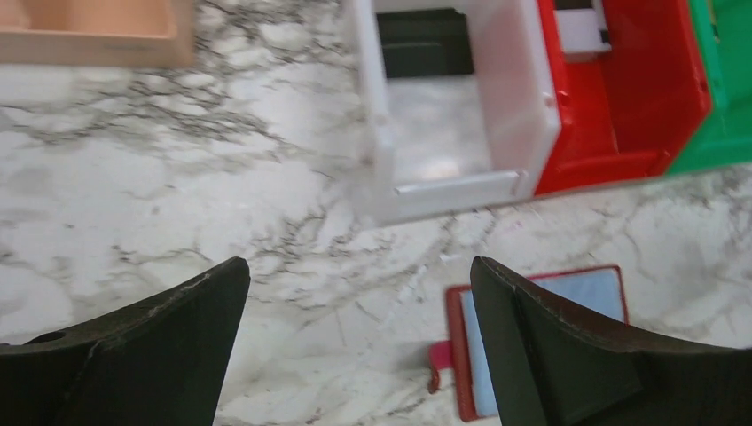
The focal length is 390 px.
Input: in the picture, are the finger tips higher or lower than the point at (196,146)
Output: lower
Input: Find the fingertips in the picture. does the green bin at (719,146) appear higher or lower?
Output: higher
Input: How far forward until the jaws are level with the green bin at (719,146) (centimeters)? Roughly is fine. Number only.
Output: 17
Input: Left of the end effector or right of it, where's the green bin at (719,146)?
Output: right
